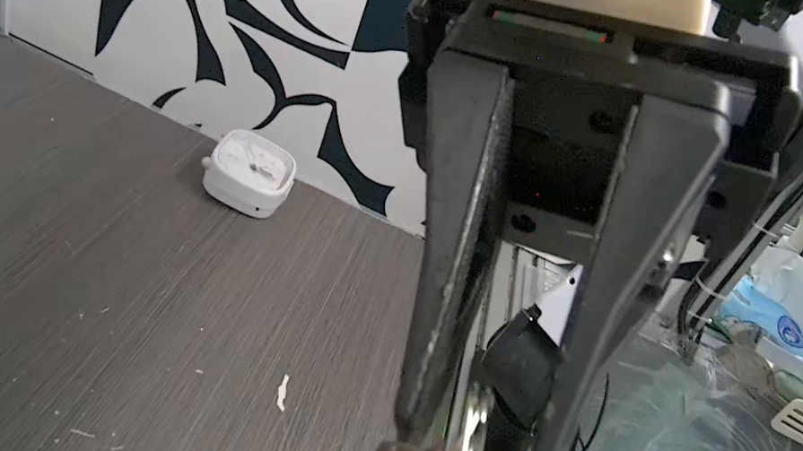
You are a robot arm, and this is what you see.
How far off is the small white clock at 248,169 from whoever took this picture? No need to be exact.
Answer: 27 inches.
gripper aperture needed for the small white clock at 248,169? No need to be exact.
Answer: 4 inches.
